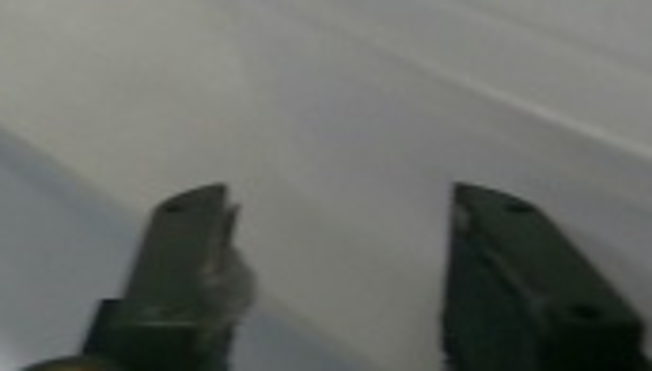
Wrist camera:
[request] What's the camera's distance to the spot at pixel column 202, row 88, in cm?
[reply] 20.3
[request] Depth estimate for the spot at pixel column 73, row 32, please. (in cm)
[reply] 22.3
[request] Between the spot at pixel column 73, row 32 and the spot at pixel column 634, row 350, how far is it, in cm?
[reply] 18.4
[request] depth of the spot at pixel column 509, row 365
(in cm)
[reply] 8.5
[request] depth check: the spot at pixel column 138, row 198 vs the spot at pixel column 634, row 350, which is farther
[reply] spot at pixel column 138, row 198
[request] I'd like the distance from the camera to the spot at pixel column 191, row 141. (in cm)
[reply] 19.2
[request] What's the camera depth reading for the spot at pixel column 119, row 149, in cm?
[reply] 19.2
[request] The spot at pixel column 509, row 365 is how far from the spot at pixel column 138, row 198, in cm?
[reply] 11.6
